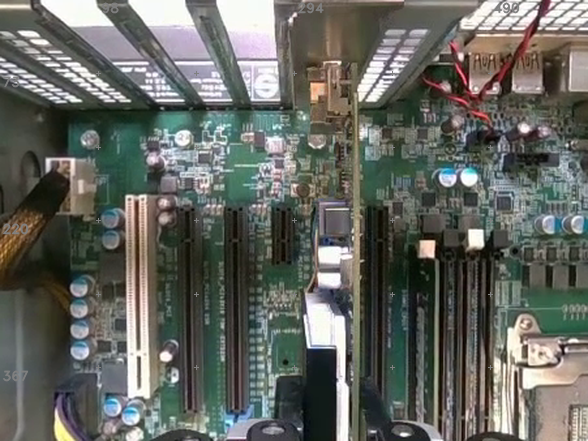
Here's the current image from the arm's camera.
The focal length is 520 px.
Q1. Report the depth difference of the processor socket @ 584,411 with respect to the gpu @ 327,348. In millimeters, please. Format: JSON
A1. {"answer_mm": 88}

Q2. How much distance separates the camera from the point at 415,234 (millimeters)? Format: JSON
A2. {"answer_mm": 226}

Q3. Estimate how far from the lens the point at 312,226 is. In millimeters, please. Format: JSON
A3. {"answer_mm": 224}

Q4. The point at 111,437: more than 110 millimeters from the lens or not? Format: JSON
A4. {"answer": true}

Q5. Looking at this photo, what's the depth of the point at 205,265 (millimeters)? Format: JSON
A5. {"answer_mm": 225}

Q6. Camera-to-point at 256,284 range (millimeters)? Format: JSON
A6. {"answer_mm": 226}

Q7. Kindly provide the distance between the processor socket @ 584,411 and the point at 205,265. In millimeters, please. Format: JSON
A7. {"answer_mm": 181}

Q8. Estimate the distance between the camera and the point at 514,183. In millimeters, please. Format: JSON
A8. {"answer_mm": 226}

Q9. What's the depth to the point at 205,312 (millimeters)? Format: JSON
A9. {"answer_mm": 225}

